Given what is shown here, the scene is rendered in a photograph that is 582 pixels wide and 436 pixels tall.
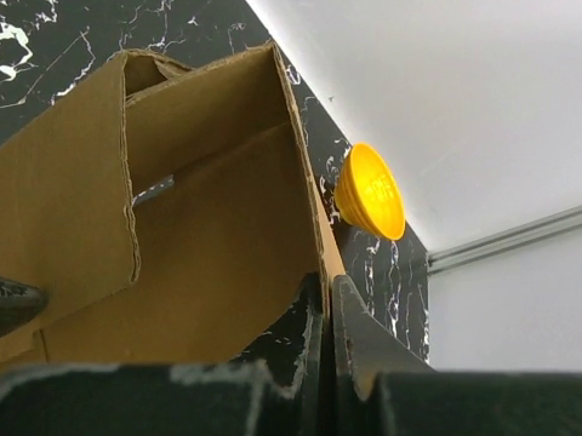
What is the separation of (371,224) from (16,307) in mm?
450

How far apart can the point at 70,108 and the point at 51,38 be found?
24.6 centimetres

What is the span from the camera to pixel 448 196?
758 millimetres

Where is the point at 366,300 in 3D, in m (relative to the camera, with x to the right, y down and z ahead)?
(0.090, 0.098, 0.558)

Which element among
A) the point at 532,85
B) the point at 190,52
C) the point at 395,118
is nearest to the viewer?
the point at 190,52

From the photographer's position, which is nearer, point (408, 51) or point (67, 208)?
point (67, 208)

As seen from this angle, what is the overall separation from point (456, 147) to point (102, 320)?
0.617 m

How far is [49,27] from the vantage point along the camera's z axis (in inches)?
13.09

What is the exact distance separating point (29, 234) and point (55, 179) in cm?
1.9

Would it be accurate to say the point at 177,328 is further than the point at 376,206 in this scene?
No

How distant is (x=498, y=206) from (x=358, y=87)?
1.011 feet

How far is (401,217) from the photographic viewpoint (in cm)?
59.8

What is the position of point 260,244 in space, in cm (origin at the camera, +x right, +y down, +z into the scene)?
(-1.0, 0.9, 16.7)

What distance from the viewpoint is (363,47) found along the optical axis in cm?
61.9

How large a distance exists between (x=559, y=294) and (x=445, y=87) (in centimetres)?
33.9

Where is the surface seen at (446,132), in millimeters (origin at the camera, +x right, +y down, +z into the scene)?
(228, -125, 678)

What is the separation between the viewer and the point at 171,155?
162mm

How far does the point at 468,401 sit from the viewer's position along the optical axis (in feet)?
0.102

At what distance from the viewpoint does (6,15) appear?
1.015 ft

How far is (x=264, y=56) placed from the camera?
11.6 cm

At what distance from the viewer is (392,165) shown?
0.739 metres

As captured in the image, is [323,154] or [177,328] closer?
[177,328]

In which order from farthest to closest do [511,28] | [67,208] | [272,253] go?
[511,28] > [272,253] > [67,208]
